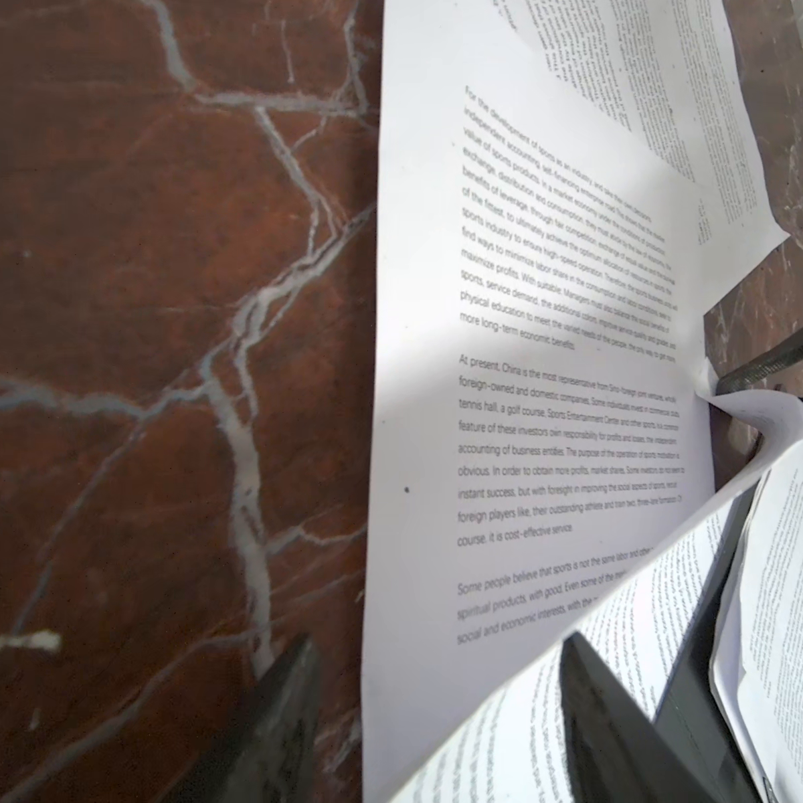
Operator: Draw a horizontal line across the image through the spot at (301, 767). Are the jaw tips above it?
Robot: Yes.
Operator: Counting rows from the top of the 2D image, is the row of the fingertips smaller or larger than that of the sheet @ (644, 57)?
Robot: The row number is larger for the fingertips.
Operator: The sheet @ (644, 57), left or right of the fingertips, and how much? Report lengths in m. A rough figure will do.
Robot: Around 0.11 m right.
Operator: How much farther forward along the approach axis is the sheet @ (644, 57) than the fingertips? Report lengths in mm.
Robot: Close to 229 mm.
